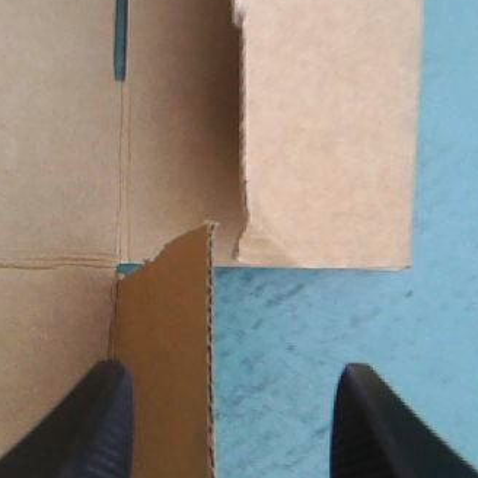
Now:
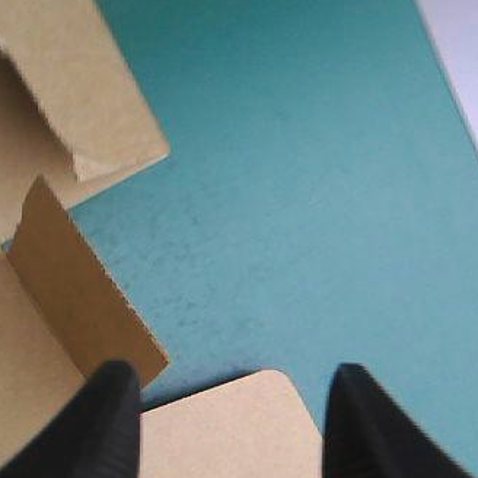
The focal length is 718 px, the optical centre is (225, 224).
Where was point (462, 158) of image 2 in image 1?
out of view
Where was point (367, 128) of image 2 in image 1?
out of view
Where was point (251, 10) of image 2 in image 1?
out of view
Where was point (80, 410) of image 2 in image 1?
on the gripper
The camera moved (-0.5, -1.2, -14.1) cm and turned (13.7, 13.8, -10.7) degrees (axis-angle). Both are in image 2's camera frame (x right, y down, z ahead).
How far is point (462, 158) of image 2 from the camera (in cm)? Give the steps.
Same point in image 1: out of view, so can't triangulate
Estimated depth: about 51.3 cm
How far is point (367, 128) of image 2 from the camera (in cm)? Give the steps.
Same point in image 1: out of view, so can't triangulate
Estimated depth: about 48.0 cm
